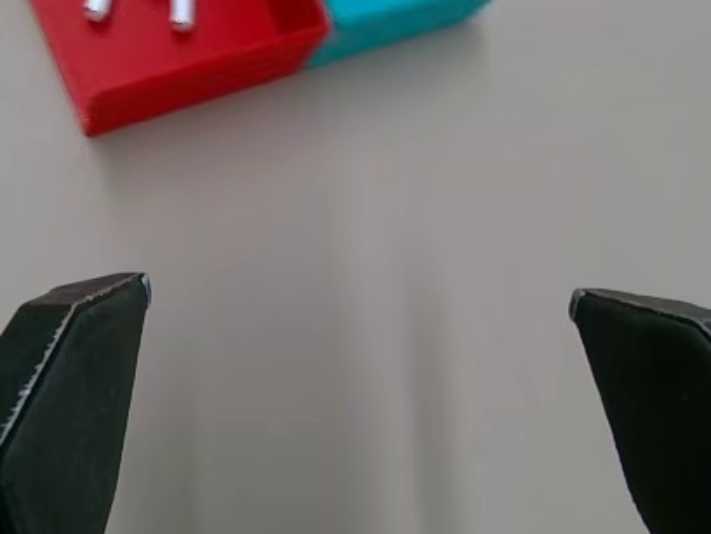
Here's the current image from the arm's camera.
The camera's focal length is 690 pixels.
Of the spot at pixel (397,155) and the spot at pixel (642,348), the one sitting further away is the spot at pixel (397,155).
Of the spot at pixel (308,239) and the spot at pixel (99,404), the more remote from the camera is the spot at pixel (308,239).
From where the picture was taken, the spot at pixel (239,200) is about 0.21 m away.
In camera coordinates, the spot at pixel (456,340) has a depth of 0.23 m.
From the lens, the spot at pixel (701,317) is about 0.08 m away.
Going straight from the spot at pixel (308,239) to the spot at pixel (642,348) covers 0.14 m.
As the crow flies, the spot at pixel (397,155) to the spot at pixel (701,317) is 0.16 m.
